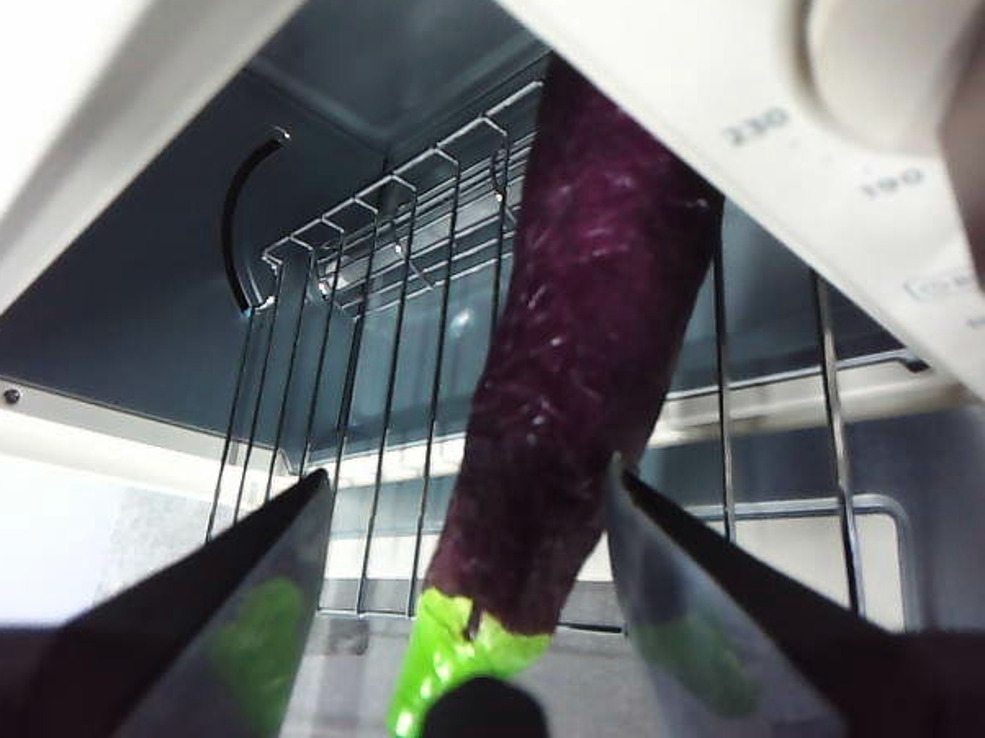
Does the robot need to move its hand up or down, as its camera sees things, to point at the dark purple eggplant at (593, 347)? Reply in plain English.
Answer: Up from the camera's view.
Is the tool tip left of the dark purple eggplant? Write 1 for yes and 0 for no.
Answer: 1
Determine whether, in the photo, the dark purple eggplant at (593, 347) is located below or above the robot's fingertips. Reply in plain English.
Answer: The dark purple eggplant at (593, 347) appears above the robot's fingertips in the photo.
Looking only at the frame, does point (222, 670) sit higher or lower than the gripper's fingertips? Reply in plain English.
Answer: Point (222, 670) is lower in the frame.
